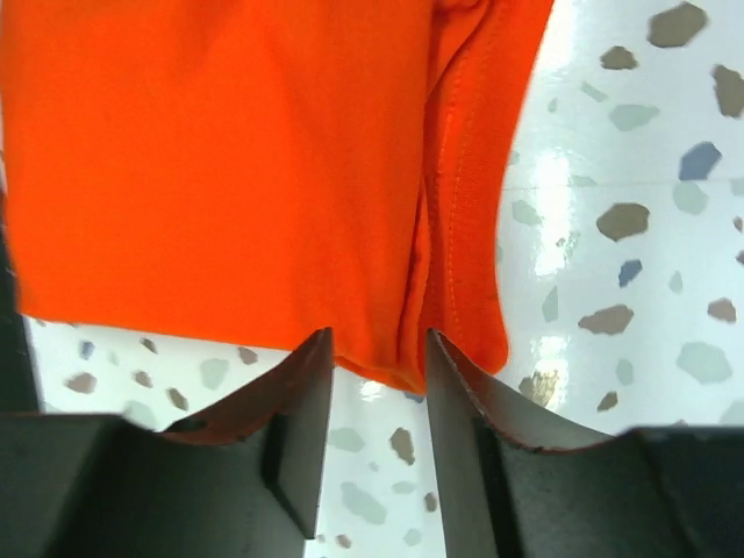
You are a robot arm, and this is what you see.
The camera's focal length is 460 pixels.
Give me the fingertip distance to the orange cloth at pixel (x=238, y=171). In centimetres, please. ~8.4 centimetres
